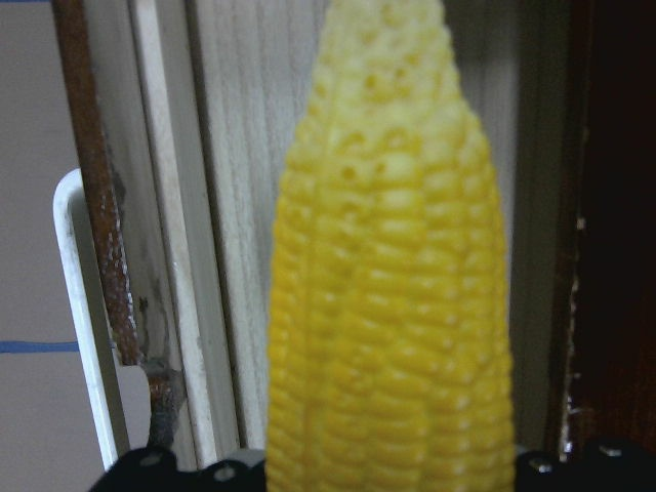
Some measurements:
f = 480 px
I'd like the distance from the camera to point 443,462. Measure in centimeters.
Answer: 10.2 centimeters.
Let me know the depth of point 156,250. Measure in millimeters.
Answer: 167 millimeters.
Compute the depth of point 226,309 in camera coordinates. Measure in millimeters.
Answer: 198 millimeters.
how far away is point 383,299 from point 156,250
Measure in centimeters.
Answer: 10.0 centimeters.
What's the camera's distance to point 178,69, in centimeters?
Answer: 16.2 centimeters.
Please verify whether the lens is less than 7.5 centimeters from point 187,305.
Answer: No.
